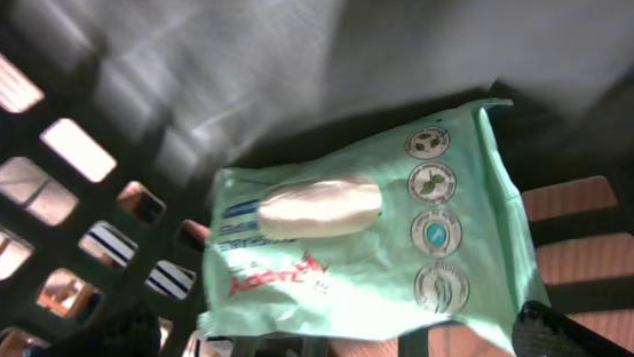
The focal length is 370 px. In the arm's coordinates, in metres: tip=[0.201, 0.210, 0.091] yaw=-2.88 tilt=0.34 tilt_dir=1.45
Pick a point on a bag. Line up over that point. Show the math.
Bag: at (371, 245)
Spot straight below the gripper: (341, 248)
Gap right in the image: about 0.009 m
Gap up in the image: about 0.002 m
Image right, in the arm's axes = (cos(yaw), sin(yaw)) = (cos(-2.88), sin(-2.88)) = (-0.966, -0.259)
Image up, in the arm's axes = (-sin(yaw), cos(yaw)) = (0.259, -0.966)
Move = gap right * image right + gap up * image up = 0.009 * (-0.966, -0.259) + 0.002 * (0.259, -0.966) = (-0.008, -0.004) m
Target = tip + move = (0.201, 0.210) + (-0.008, -0.004) = (0.193, 0.206) m
Distance to move = sqrt((-0.008)^2 + (-0.004)^2) = 0.009 m
Already lined up (within 0.02 m)? 0.009 < 0.02, so yes
